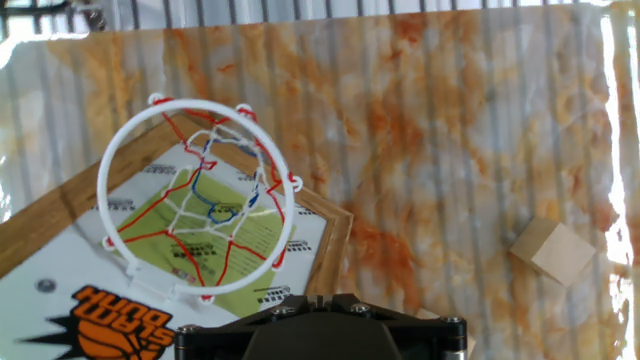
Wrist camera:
(1) What is the distance between the camera and the surface at (219,142)? I need it in millimetres. A rough figure will do. Number only.
Solution: 554
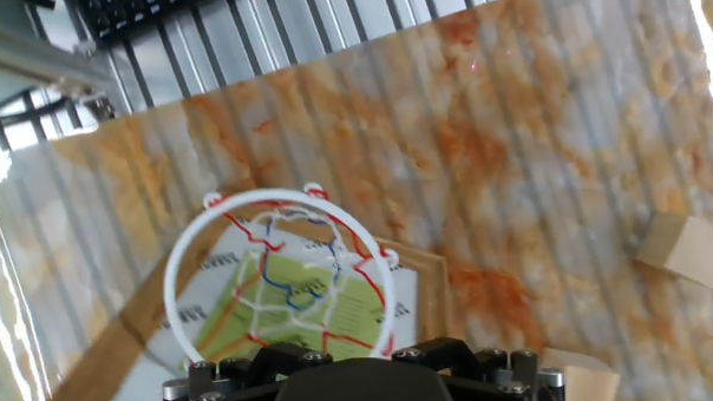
(2) What is the distance between the camera and the surface at (332,50)? I need it in millimetres. A rough figure will do. Number only.
Solution: 575
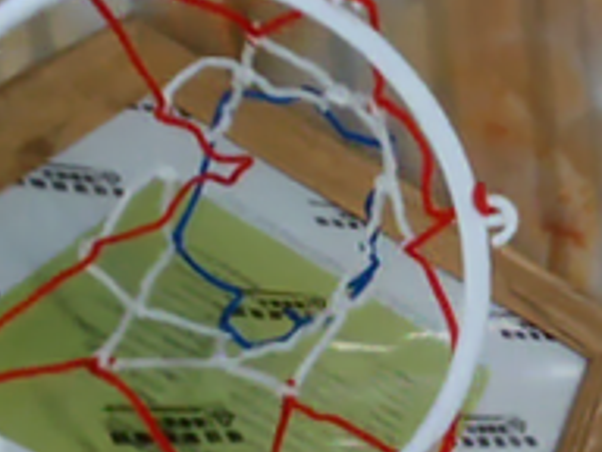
(3) What is the distance between the camera and the surface at (177,240)? I need it in millimetres. A rough figure will do. Number only.
Solution: 453
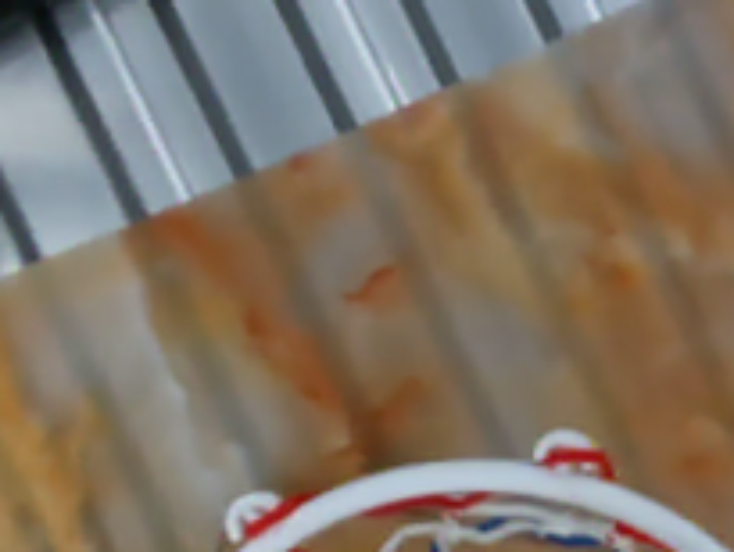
(4) What is the distance between the camera and the surface at (578,166)? I need it in millimetres. A rough figure will do. Number only.
Solution: 570
